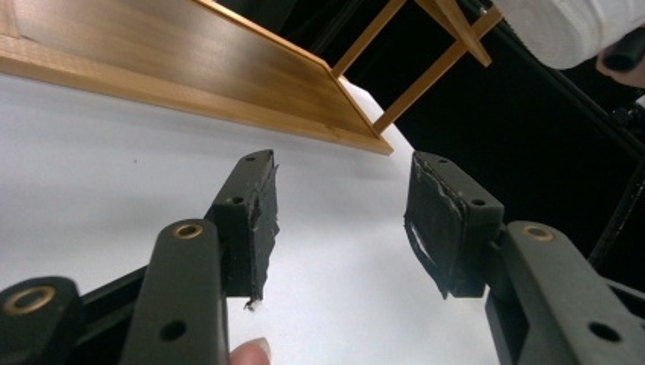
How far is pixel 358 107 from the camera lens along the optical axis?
55.3 cm

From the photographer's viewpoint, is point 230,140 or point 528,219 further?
point 528,219

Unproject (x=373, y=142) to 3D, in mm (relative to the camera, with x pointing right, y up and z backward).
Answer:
(76, 58, -480)

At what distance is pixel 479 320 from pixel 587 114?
1.05m

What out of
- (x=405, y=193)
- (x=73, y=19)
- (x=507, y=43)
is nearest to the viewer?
(x=73, y=19)

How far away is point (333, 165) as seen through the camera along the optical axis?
1.186 ft

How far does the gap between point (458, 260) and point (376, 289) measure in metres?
0.19

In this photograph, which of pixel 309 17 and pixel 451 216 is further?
pixel 309 17

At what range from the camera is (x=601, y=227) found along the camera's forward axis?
1041 millimetres

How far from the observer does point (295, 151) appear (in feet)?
1.06

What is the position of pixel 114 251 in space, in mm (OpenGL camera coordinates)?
(-92, -31, -145)

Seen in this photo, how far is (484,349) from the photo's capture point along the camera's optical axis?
31.7 centimetres

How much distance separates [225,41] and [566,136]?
46.02 inches

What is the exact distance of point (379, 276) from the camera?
10.89 inches

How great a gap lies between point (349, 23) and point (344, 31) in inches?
1.74

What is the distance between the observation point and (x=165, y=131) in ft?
0.71

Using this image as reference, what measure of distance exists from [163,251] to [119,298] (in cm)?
1.4

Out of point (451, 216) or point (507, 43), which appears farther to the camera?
point (507, 43)

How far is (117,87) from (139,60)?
0.157 ft

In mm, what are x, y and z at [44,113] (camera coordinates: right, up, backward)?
(-141, 35, -167)

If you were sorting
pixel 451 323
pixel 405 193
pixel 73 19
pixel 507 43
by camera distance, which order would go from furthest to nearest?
pixel 507 43
pixel 405 193
pixel 451 323
pixel 73 19

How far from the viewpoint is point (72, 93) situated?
18.6cm

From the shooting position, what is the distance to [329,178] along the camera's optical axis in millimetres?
332
